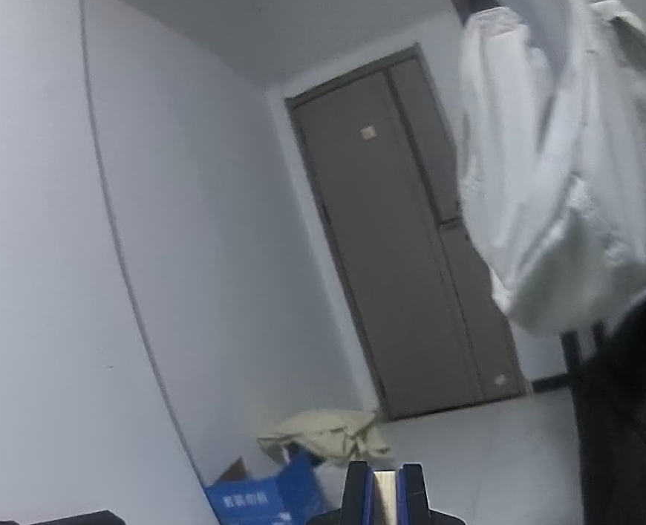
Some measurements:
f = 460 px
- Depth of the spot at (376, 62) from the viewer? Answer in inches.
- Roughly 96.7 in.
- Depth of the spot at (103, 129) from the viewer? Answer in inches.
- Roughly 56.9 in.
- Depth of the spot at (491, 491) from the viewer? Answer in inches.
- Roughly 54.5 in.
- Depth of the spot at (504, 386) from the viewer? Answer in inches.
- Roughly 90.6 in.
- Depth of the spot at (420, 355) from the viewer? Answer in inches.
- Roughly 98.1 in.
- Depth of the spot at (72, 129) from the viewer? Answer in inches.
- Roughly 51.5 in.
